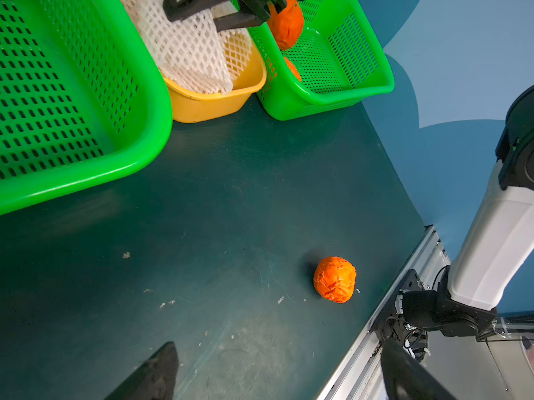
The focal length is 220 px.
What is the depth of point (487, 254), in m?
0.262
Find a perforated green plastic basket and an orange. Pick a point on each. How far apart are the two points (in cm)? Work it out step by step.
Perforated green plastic basket: pixel (67, 102), depth ≈ 22.1 cm
Orange: pixel (334, 281), depth ≈ 30.3 cm
Offset in the image plane ≈ 34.0 cm
Depth offset = 30.3 - 22.1 = 8.2 cm
Total distance = √(offset in the image plane² + depth offset²) = √(34.0² + 8.2²) = 35.0 cm
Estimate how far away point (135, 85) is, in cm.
18.1
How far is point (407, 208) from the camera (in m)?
0.574
